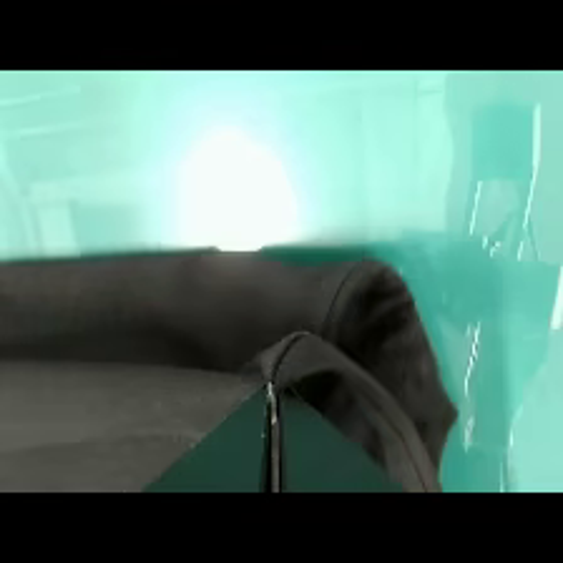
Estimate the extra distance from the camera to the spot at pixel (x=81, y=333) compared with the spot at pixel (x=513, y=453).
44 mm
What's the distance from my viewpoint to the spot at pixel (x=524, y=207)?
213 mm
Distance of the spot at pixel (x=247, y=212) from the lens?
247 mm
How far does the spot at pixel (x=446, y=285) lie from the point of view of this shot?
229 mm
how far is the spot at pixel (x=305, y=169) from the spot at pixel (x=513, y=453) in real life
145 mm
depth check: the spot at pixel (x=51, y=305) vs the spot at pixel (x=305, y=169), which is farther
the spot at pixel (x=51, y=305)
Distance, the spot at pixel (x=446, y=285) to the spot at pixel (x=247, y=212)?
87 mm
